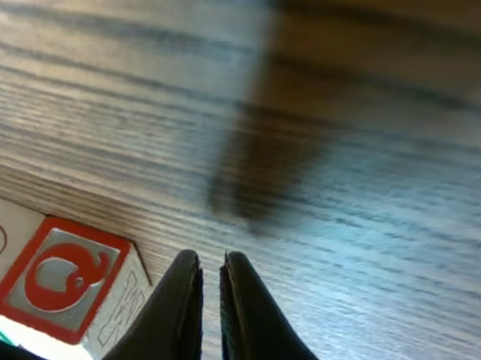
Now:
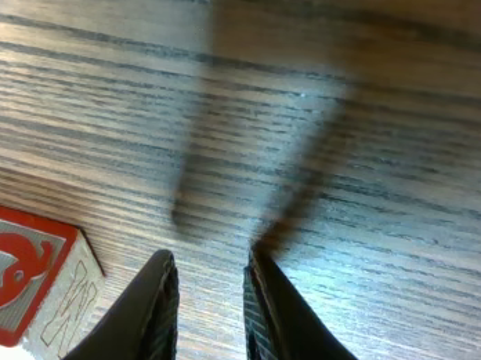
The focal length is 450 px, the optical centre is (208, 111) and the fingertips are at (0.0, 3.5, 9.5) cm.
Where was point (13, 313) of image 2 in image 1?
[74, 315]
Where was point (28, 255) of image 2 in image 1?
[87, 264]
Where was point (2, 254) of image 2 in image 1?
[64, 262]
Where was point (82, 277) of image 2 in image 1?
[132, 286]
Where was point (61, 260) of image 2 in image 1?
[116, 269]
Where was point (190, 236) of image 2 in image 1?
[221, 250]
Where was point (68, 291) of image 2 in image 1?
[121, 298]
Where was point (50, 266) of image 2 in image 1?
[106, 275]
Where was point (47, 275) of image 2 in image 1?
[104, 282]
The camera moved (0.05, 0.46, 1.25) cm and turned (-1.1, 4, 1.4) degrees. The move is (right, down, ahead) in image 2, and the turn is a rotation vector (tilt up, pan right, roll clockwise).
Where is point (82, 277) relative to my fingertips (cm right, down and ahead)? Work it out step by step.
Same point in image 1: (132, 286)
Lens distortion: small, but the shift is too small to rely on once the turn is undone
Depth: about 11.6 cm
Right of the camera = (x - centre x) * depth / focal length = (82 - 208) * 11.6 / 450 = -3.2 cm
Down from the camera = (y - centre y) * depth / focal length = (277 - 111) * 11.6 / 450 = 4.3 cm
From the fingertips = (right, down, depth) - fingertips = (-3.2, 4.3, 11.6) - (0.0, 3.5, 9.5) = (-3.2, 0.8, 2.1) cm
Between the fingers? no
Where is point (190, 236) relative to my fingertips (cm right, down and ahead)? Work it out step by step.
Same point in image 1: (221, 250)
Lens distortion: small
Without the rotation = (221, 250) rotated by (1.1, -4, -1.4) degrees = (193, 241)
Disparity in y = 241 - 236 = 5 px, too small to triangulate
Depth: about 9.8 cm
Right of the camera = (x - centre x) * depth / focal length = (190 - 208) * 9.8 / 450 = -0.4 cm
Down from the camera = (y - centre y) * depth / focal length = (236 - 111) * 9.8 / 450 = 2.7 cm
From the fingertips = (right, down, depth) - fingertips = (-0.4, 2.7, 9.8) - (0.0, 3.5, 9.5) = (-0.4, -0.8, 0.3) cm
Between the fingers? maybe
